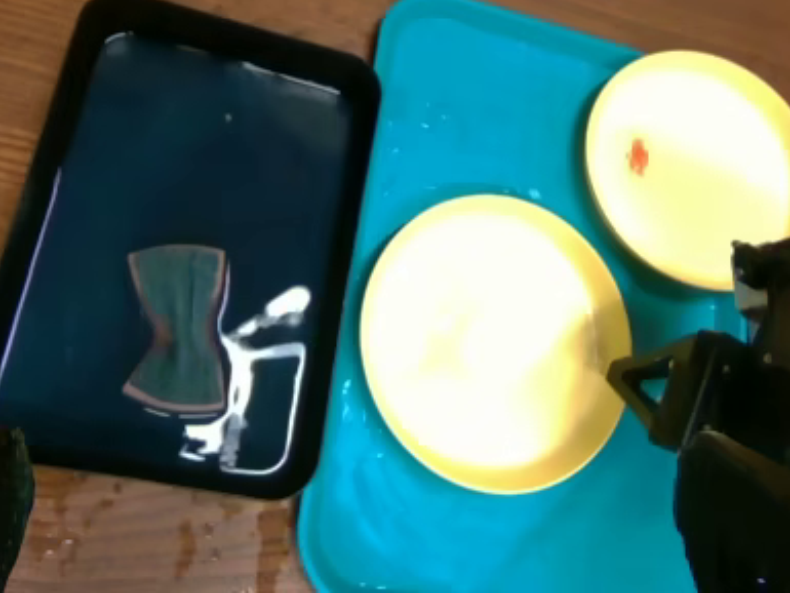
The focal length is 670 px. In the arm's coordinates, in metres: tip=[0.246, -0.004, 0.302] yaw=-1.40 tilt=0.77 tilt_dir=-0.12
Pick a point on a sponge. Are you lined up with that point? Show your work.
Sponge: at (183, 331)
Spot straight below the gripper: (208, 425)
Gap right in the image ~ -0.017 m
Gap up in the image ~ 0.052 m
Image right, in the arm's axes = (cos(yaw), sin(yaw)) = (cos(-1.40), sin(-1.40)) = (0.170, -0.985)
Image up, in the arm's axes = (-sin(yaw), cos(yaw)) = (0.985, 0.170)
Move = gap right * image right + gap up * image up = -0.017 * (0.170, -0.985) + 0.052 * (0.985, 0.170) = (0.048, 0.026) m
Goal = tip + move = (0.246, -0.004) + (0.048, 0.026) = (0.294, 0.022) m
Length of the move = sqrt(0.048**2 + 0.026**2) = 0.055 m
Lined up (within 0.02 m)? 0.055 >= 0.02, so no
